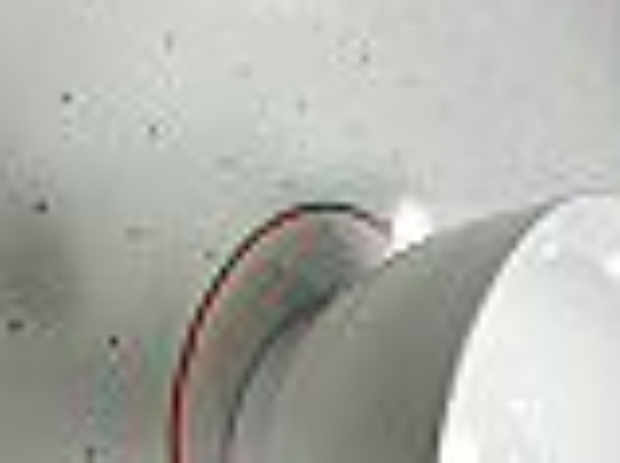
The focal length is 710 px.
1. does the point at (145, 278) sit further than 300 millimeters away from the lens
Format: JSON
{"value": false}
2. How far away does the point at (514, 66) sit from the point where this was shot? Report lengths in millimetres. Format: JSON
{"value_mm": 312}
3. Could you estimate how far the point at (121, 357) is from the camera? Report lengths in millimetres. Format: JSON
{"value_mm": 166}
4. Of the point at (474, 192) and the point at (200, 66), which sits deeper in the scene? Format: JSON
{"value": "point at (474, 192)"}
5. Tell me the distance from the viewpoint to the point at (231, 278). Report lengths in millimetres. Format: JSON
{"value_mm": 192}
